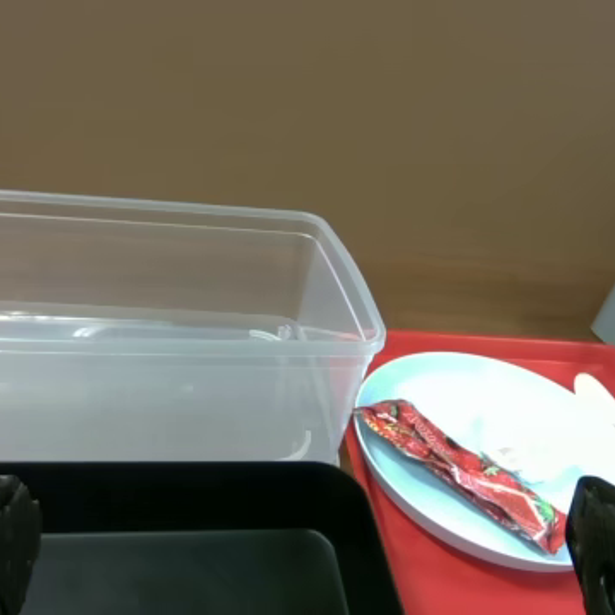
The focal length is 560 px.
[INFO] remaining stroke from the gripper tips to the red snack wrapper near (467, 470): 18.5 centimeters
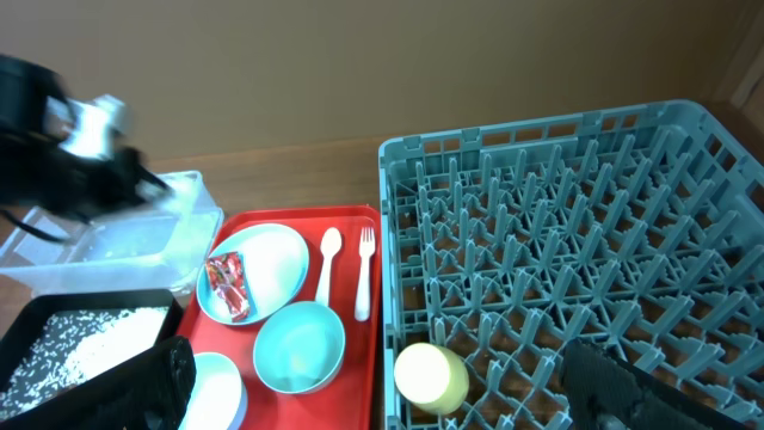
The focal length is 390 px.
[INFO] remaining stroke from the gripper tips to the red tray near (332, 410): 25.7 centimeters
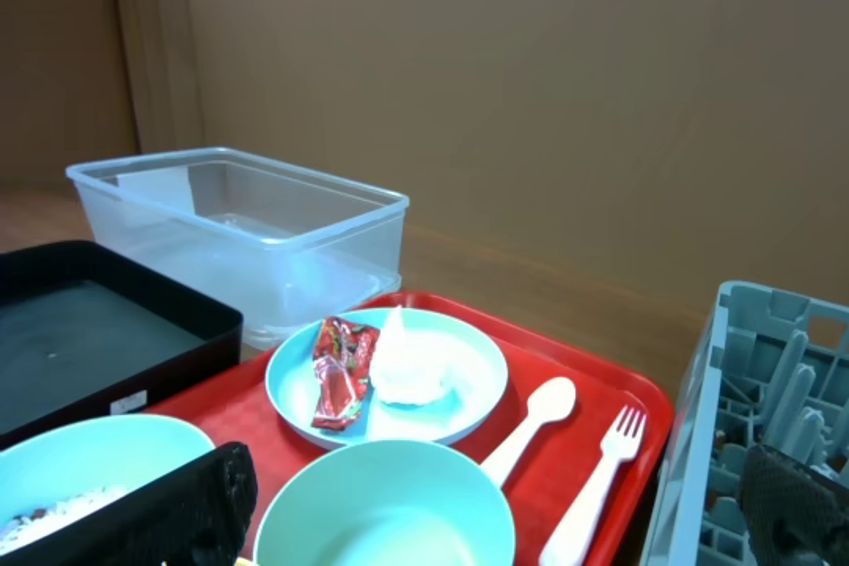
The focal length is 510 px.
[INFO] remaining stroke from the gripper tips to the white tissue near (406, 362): 26.4 centimeters
